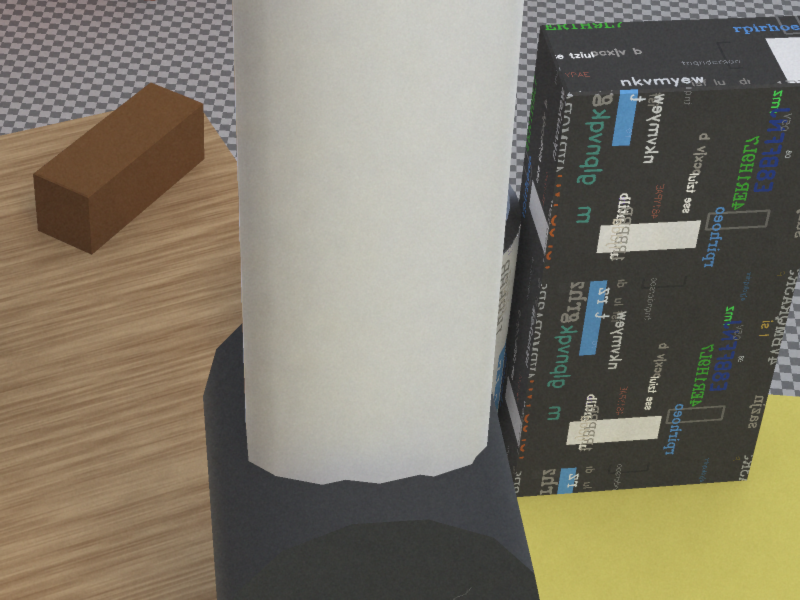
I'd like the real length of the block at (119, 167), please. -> 8.4cm
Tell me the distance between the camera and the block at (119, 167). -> 75.2cm
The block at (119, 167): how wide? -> 3.9cm
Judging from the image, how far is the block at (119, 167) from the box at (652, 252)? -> 24.4cm
